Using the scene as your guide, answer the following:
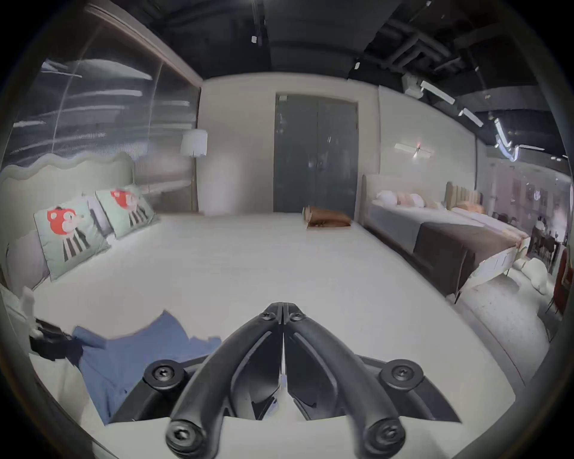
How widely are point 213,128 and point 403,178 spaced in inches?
140.75

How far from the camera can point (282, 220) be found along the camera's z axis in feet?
3.72

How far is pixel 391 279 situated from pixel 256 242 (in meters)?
0.56

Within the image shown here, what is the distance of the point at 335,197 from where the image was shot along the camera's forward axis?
2863mm

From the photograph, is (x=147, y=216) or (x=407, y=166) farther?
(x=407, y=166)

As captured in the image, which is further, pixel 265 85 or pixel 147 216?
pixel 265 85

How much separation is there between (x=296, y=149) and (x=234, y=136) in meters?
1.06

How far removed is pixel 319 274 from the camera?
511 mm

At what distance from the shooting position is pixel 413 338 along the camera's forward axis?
0.814ft

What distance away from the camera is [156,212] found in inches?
66.17

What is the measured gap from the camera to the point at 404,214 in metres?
1.68

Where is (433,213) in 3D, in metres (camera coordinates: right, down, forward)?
(2.062, -0.234, 1.812)

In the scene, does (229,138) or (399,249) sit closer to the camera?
(399,249)

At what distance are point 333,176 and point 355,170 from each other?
0.42 m

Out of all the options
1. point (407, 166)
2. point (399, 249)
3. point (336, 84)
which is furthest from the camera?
point (407, 166)

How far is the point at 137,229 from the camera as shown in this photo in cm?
83.7

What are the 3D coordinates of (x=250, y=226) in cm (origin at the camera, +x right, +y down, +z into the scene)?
(-21.3, -2.6, 98.9)

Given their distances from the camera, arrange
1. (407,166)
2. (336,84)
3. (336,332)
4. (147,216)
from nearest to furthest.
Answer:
(336,332) < (147,216) < (336,84) < (407,166)

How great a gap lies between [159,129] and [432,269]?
335.6 centimetres

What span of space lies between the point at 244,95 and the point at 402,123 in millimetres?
3004

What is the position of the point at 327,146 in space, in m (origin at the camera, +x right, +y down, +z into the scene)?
(0.682, -1.411, 2.581)

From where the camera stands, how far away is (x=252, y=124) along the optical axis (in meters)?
2.44

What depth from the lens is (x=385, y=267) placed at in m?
0.54
